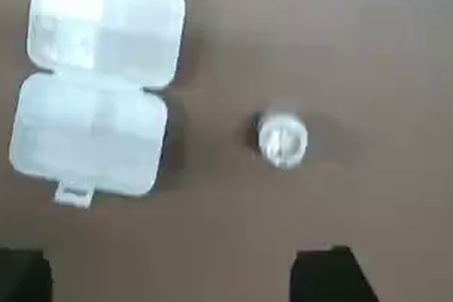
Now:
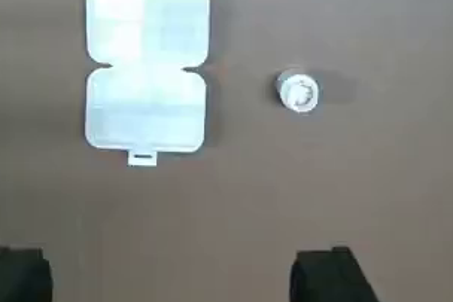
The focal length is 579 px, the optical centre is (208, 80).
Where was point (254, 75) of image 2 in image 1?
[230, 109]
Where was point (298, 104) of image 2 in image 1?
[280, 154]
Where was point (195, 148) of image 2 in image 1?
[144, 191]
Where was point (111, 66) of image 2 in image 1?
[52, 72]
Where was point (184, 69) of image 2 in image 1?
[142, 89]
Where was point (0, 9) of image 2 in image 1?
out of view
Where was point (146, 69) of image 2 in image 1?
[96, 83]
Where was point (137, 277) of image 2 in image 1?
out of view
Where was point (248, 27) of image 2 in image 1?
[231, 49]
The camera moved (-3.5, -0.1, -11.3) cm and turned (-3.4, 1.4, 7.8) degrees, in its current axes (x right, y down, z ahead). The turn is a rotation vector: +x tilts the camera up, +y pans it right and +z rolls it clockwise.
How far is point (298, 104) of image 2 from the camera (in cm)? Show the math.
In image 1: (280, 154)
Lens distortion: small
Corrected for the turn = (280, 154) rotated by (3.4, -1.4, -7.8) degrees = (272, 110)
Disparity in x = 272 - 298 = -26 px
Pixels from centre = 272 - 208 = 64 px
Depth = (focal length · move right - pixels from centre · move ahead) / disparity = (579 · (-3.5) - 64 · (-11.3)) / (-26) = (-2026.5 - (-723.2)) / (-26) = -1303.3 / (-26) = 50.1 cm
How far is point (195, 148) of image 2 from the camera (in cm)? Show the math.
In image 1: (144, 191)
Lens distortion: small
Corrected for the turn = (144, 191) rotated by (3.4, -1.4, -7.8) degrees = (144, 165)
Disparity in x = 144 - 195 = -51 px
Pixels from centre = 144 - 208 = -64 px
Depth = (focal length · move right - pixels from centre · move ahead) / disparity = (579 · (-3.5) - (-64) · (-11.3)) / (-51) = (-2026.5 - 723.2) / (-51) = -2749.7 / (-51) = 53.9 cm
